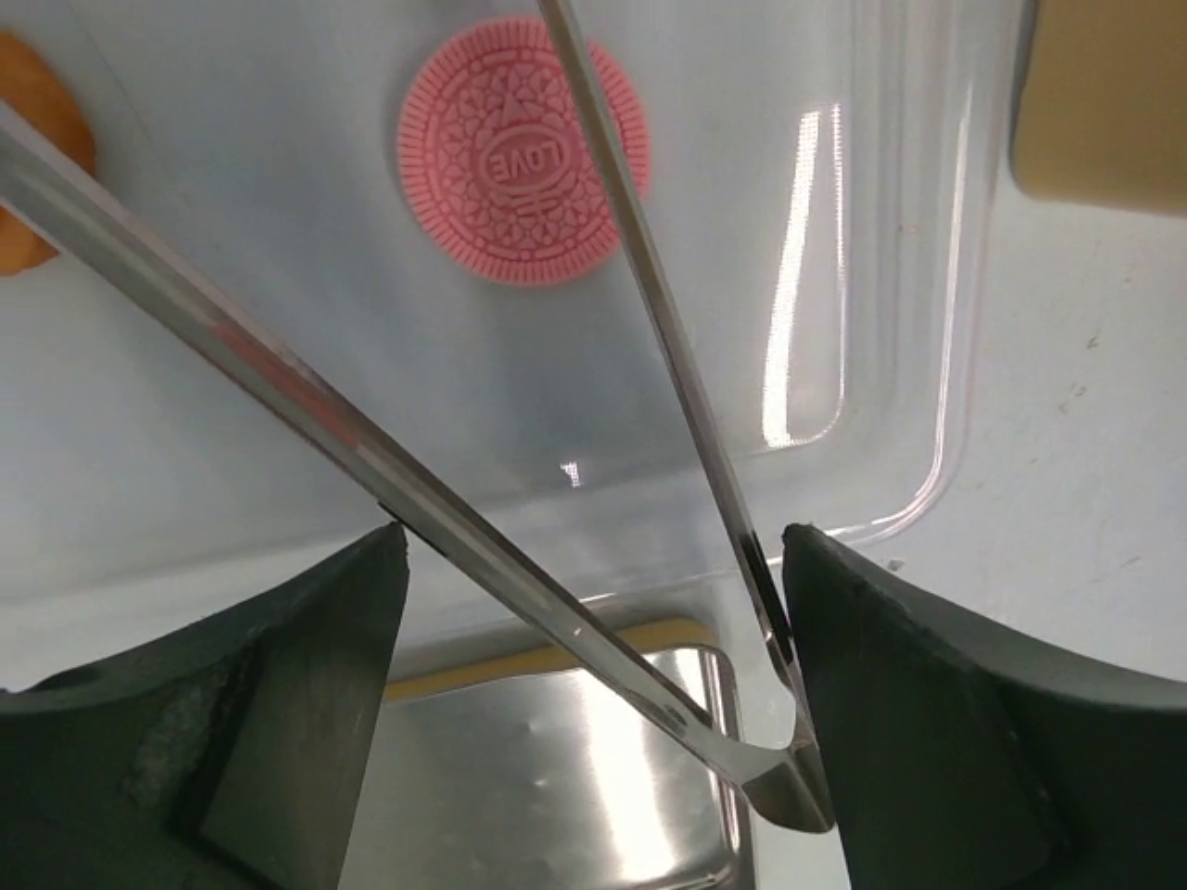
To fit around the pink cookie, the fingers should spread 0.032 metres.
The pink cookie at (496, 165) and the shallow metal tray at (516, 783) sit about 0.162 metres from each other.
